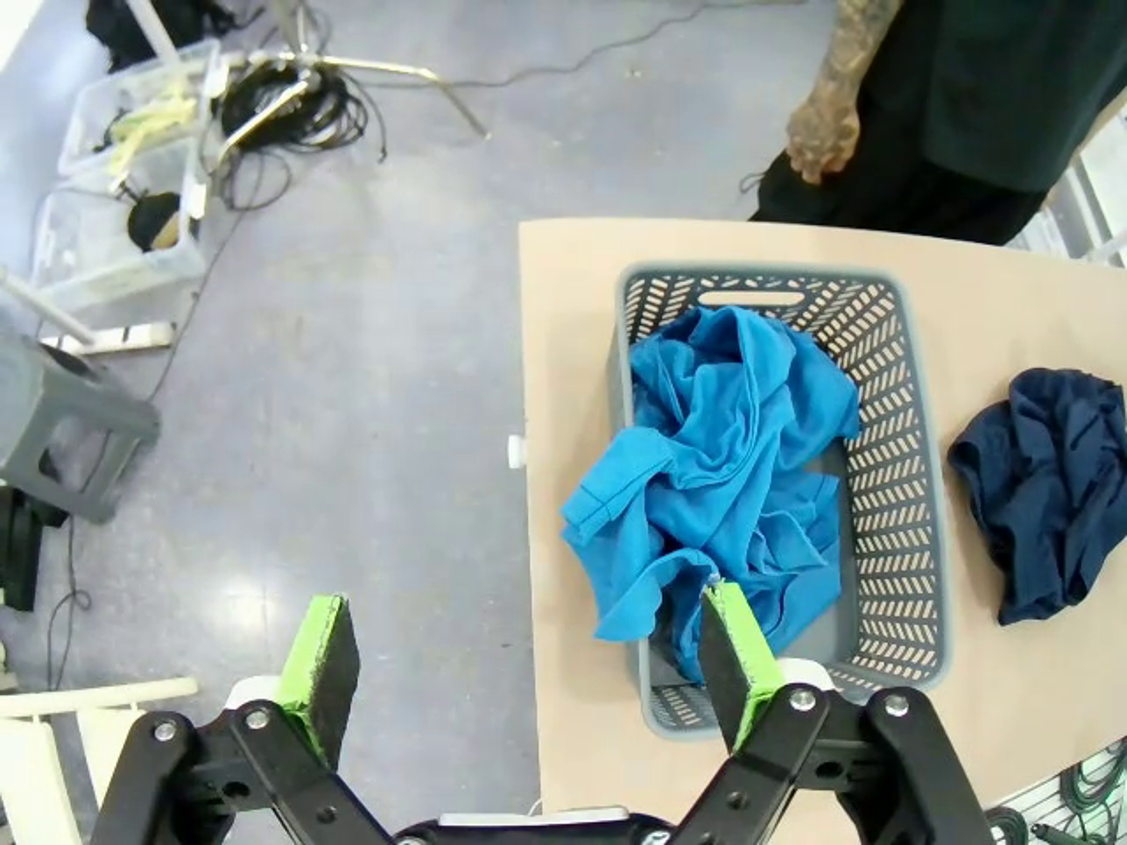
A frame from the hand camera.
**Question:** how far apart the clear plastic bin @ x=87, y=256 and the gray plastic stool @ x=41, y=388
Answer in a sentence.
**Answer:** Taking depth into account, the clear plastic bin @ x=87, y=256 and the gray plastic stool @ x=41, y=388 are 75.2 cm apart.

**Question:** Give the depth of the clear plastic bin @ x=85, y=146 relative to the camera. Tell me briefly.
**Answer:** The depth of the clear plastic bin @ x=85, y=146 is 148.9 cm.

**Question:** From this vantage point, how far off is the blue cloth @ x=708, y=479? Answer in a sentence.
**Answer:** By my estimate, the blue cloth @ x=708, y=479 is 38.5 cm from the camera.

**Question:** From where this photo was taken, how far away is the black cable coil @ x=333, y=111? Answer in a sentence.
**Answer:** The distance from the camera to the black cable coil @ x=333, y=111 comes out to 156.3 cm.

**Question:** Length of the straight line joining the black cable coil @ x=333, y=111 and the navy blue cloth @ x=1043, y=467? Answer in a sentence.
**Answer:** In the real scene, the black cable coil @ x=333, y=111 and the navy blue cloth @ x=1043, y=467 are separated by 179.4 cm, point to point.

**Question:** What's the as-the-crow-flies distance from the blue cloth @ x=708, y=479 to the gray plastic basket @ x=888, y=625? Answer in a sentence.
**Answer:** The distance from the blue cloth @ x=708, y=479 to the gray plastic basket @ x=888, y=625 is 21.2 cm.

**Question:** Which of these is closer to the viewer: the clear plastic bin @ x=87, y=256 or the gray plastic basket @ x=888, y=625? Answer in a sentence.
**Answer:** Of the clear plastic bin @ x=87, y=256 and the gray plastic basket @ x=888, y=625, the lower depth value goes to the gray plastic basket.

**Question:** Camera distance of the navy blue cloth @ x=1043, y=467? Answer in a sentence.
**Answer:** The depth at the navy blue cloth @ x=1043, y=467 is 46.2 cm.

